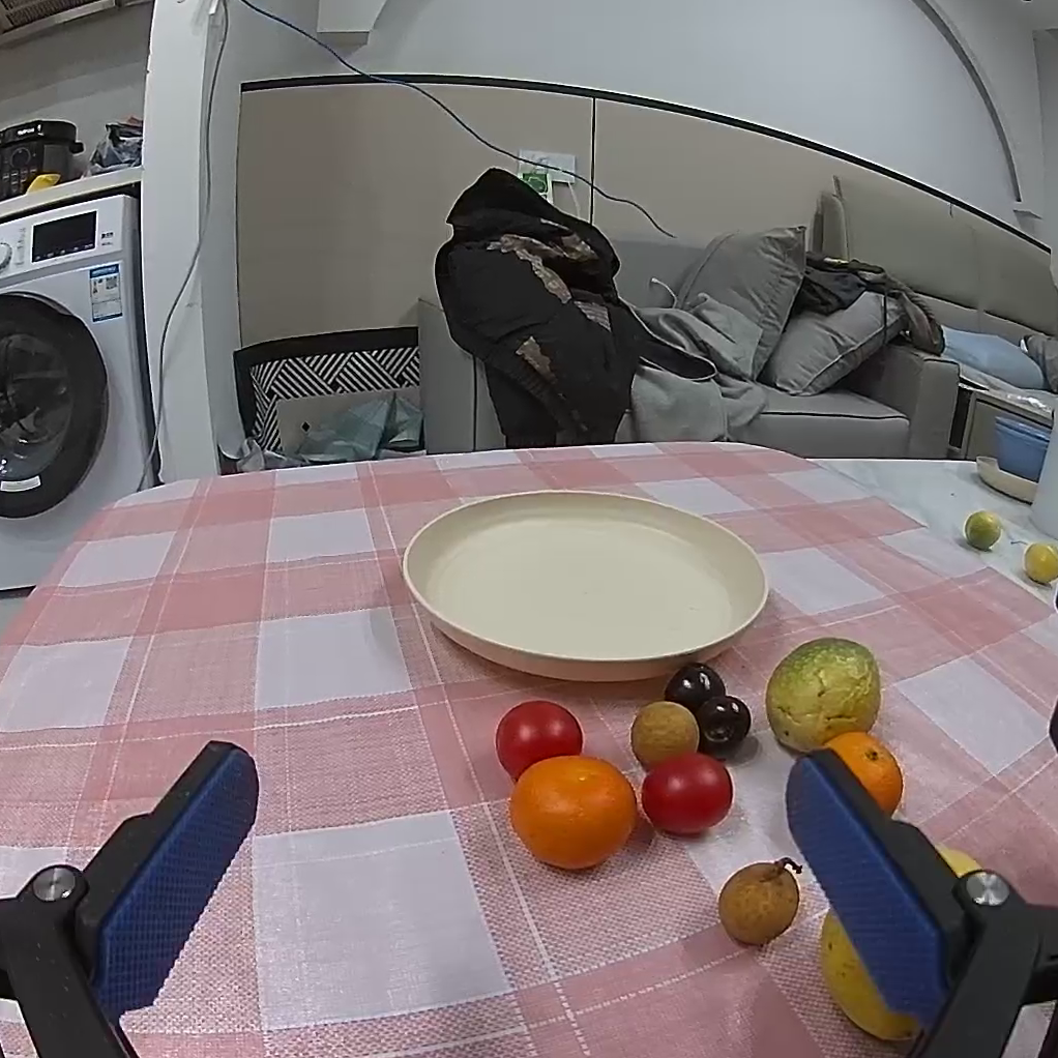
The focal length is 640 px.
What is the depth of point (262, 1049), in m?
0.125
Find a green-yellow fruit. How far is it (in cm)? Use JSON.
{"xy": [821, 692], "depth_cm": 21.9}
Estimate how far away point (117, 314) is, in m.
0.963
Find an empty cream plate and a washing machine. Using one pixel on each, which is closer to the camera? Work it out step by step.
Empty cream plate: pixel (584, 594), depth: about 35.1 cm
Washing machine: pixel (19, 383), depth: about 106.0 cm
Depths: 35.1 < 106.0
Closer to the camera: empty cream plate
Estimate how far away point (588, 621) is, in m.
0.327
